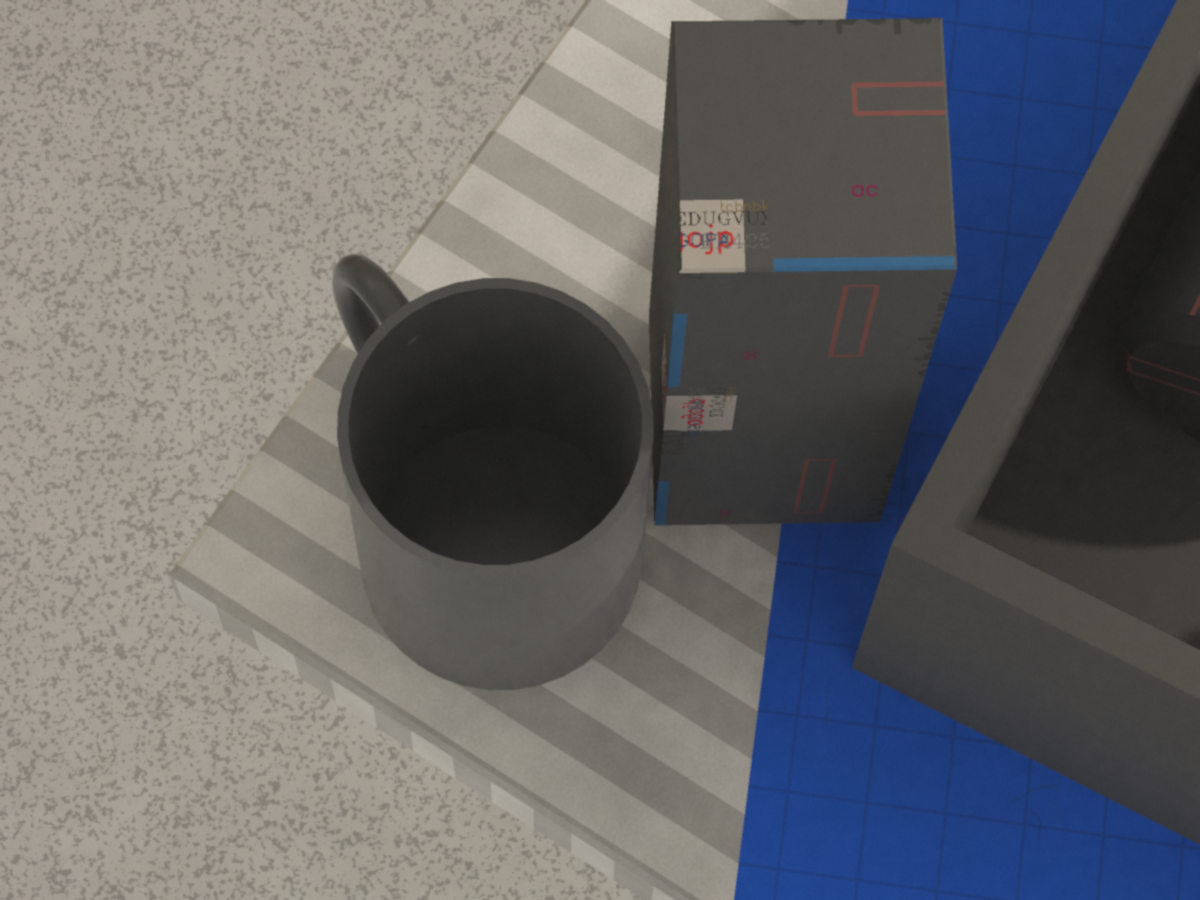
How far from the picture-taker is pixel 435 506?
985mm

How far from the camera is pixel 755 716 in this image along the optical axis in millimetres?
969

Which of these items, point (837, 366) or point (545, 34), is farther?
point (545, 34)

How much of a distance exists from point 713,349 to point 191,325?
1.025 m

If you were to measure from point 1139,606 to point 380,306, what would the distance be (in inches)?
9.67

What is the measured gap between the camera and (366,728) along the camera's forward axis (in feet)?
5.798

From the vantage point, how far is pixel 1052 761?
0.958 meters

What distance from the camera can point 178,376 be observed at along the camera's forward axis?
1831 mm

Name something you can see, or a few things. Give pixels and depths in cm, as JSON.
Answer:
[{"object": "mug", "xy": [492, 473], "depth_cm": 98.8}]

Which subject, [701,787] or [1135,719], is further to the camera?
[701,787]

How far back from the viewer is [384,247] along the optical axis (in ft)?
6.095

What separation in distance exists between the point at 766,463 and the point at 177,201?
98.3 cm

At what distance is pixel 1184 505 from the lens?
0.989 meters

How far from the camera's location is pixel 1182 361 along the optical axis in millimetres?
945

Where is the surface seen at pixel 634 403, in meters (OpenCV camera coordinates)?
(0.009, -0.012, 0.894)

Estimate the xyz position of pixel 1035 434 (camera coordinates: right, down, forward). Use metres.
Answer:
(0.130, -0.005, 0.996)

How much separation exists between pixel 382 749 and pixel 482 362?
0.846m

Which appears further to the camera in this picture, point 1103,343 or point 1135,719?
point 1103,343
